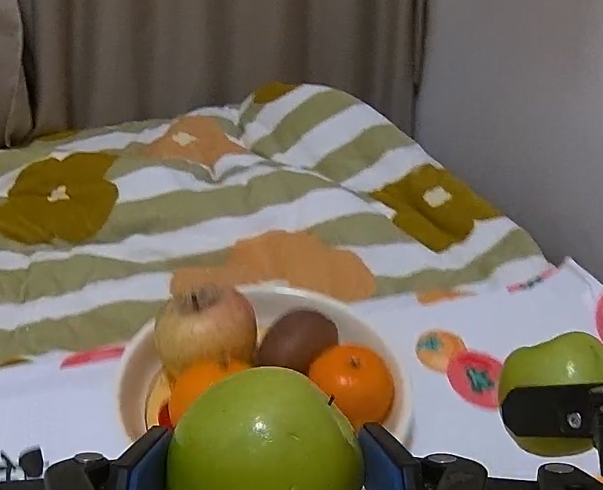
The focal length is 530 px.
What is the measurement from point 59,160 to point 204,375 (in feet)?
2.739

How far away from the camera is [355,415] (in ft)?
1.062

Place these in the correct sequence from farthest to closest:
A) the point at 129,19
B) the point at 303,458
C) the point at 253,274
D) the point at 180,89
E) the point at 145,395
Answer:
the point at 180,89, the point at 129,19, the point at 253,274, the point at 145,395, the point at 303,458

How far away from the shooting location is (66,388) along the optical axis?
366 mm

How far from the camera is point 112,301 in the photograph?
0.712 meters

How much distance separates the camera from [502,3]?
41.96 inches

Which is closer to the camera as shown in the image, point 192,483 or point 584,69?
point 192,483

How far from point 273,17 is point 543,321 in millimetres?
1106

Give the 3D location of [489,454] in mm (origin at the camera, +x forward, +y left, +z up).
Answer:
(333, -133, -141)

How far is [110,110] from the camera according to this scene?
1278 mm

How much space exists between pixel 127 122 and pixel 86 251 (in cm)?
60.5

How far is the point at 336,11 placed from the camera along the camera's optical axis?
1353 millimetres

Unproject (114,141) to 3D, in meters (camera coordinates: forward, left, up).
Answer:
(1.166, 0.425, 0.247)

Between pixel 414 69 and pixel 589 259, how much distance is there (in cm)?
74.3

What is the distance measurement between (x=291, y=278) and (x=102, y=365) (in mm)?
406

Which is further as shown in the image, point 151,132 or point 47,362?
point 151,132

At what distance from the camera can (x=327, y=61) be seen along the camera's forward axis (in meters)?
1.431

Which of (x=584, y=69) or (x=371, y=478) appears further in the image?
(x=584, y=69)

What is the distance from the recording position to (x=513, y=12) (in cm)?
103.6

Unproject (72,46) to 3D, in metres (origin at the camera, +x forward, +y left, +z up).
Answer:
(1.157, 0.542, 0.499)

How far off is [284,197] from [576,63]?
0.632 meters

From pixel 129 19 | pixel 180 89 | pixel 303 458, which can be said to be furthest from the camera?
pixel 180 89

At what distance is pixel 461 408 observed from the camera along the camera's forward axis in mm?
368
